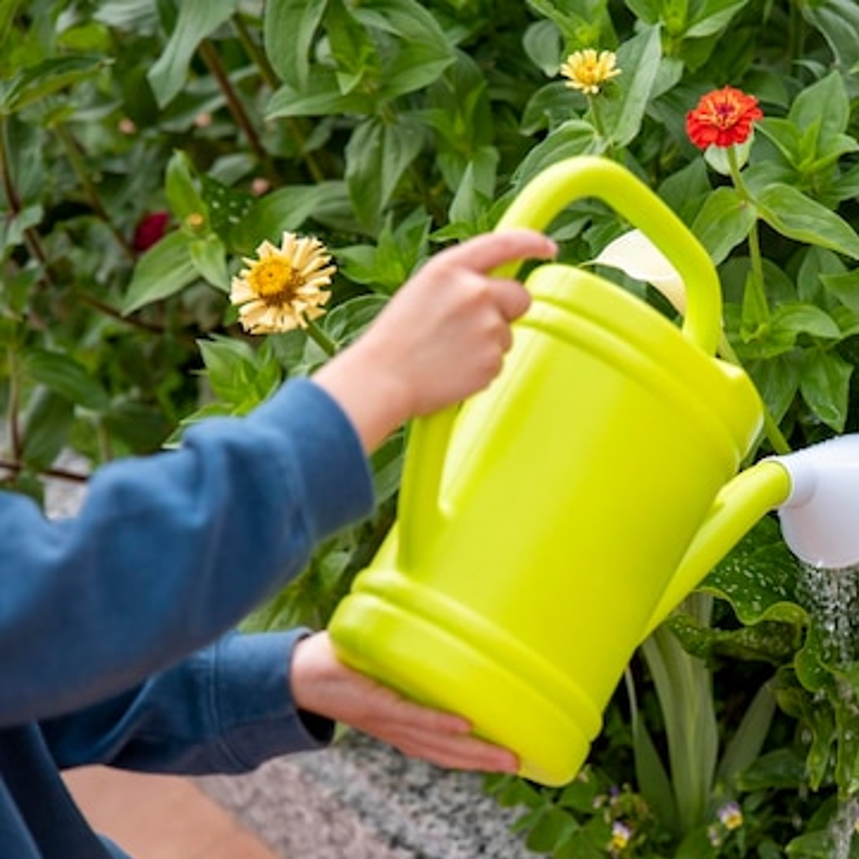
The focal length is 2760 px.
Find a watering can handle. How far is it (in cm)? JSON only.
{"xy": [538, 218], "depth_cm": 124.0}
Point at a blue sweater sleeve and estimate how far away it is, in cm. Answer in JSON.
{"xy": [196, 714], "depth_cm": 135.3}
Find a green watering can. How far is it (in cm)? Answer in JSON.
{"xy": [588, 497], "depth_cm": 126.2}
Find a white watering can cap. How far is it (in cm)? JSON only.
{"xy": [843, 499], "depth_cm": 147.6}
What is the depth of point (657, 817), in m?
1.838
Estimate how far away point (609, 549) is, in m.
1.277
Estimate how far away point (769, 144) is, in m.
1.679
